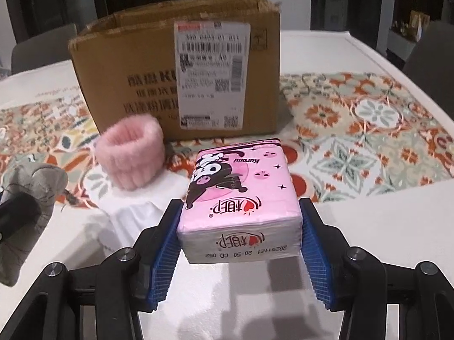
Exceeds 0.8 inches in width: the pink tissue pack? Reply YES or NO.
YES.
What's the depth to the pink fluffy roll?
Approximately 9.0 inches.
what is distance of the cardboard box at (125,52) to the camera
Approximately 9.3 inches.
